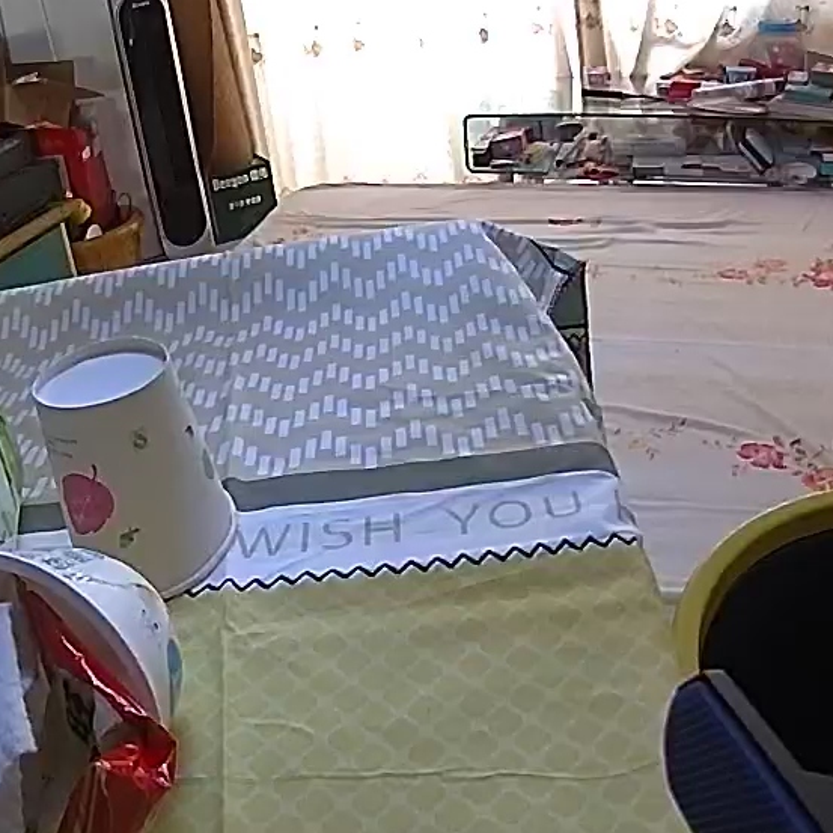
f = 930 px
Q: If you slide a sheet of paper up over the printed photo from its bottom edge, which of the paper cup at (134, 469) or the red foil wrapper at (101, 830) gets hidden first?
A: the red foil wrapper
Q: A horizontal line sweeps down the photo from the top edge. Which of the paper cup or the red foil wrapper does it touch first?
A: the paper cup
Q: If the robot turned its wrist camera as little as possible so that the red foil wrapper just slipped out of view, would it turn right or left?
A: right
